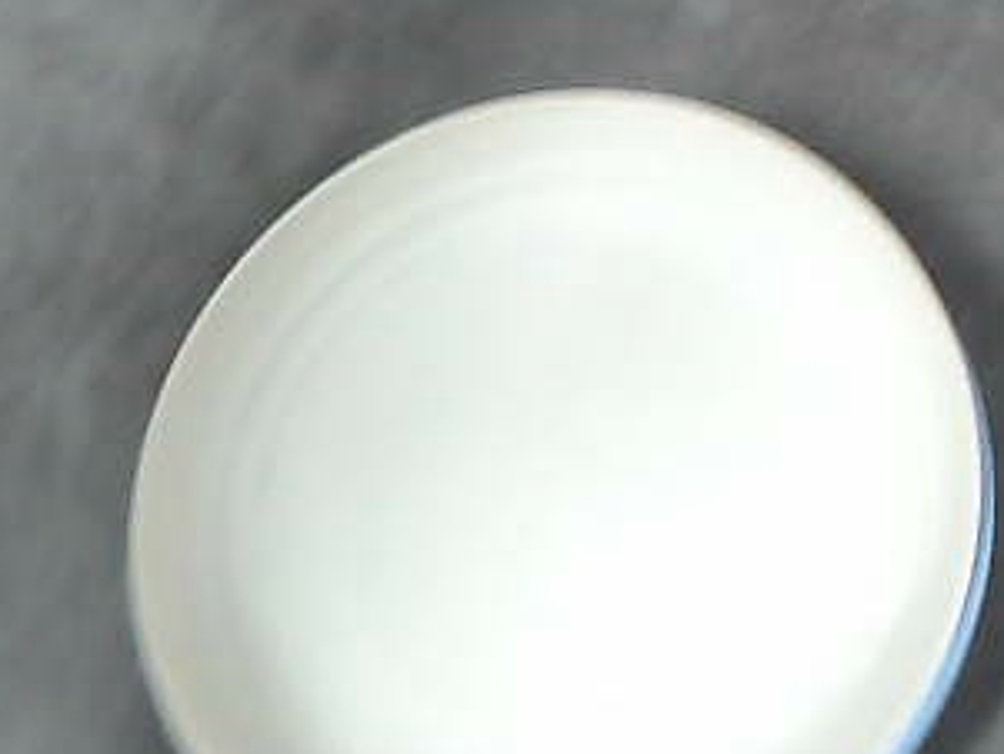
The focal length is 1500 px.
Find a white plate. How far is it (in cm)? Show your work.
Pixel: (565, 488)
Edges: (158, 696), (958, 353)
Size in the image = sqrt((958 - 158)**2 + (696 - 353)**2) = 870 px
True size ~ 20.2 cm
Distance from the camera = focal length * true size / size in the image = 1500 * 20.2 / 870 = 34.8 cm
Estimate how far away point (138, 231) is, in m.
0.452
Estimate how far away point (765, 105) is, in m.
0.396
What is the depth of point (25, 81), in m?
0.490
